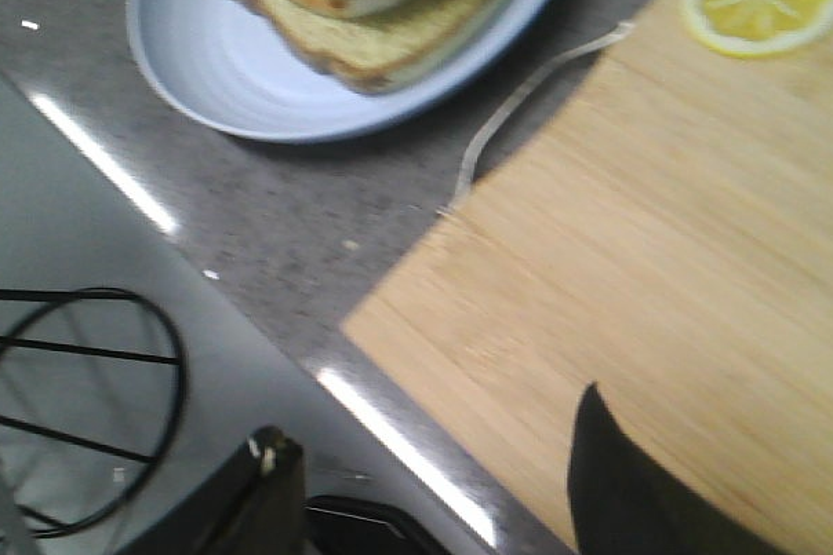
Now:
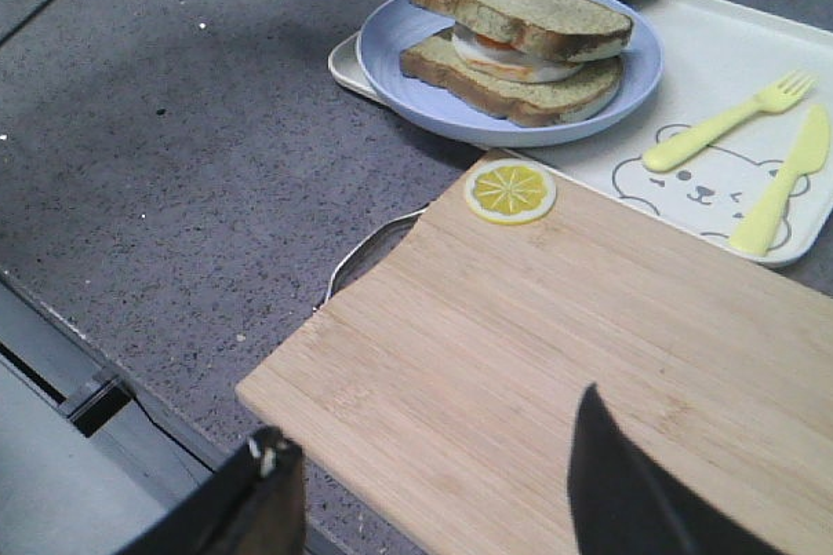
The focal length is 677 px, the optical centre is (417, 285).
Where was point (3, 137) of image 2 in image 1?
out of view
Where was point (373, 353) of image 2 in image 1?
[523, 281]
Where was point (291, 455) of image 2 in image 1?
on the gripper
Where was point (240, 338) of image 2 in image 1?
[351, 245]
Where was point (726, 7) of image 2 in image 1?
out of view
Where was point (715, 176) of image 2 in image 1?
out of view
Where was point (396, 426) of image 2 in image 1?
[555, 396]
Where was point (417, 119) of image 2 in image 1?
out of view
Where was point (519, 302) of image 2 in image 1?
[758, 198]
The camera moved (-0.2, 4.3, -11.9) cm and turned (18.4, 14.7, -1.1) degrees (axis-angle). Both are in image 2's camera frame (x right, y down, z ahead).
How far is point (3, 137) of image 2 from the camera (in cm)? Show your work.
Same point in image 1: out of view, so can't triangulate
Depth ≈ 52.3 cm
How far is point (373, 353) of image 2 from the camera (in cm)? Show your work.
Same point in image 1: (523, 281)
Lens distortion: small
With the camera's turn undone = (523, 281) rotated by (-18.4, -14.7, 1.1) degrees = (345, 507)
Disparity in y = 507 − 353 = 154 px
Pixels from centre = 507 − 285 = 222 px
Depth = (focal length × move down − pixels from centre × move ahead) / disparity = (677 × 4.3 − 222 × (-11.9)) / 154 = (2911.1 − (-2641.8)) / 154 = 5552.9 / 154 = 36.1 cm
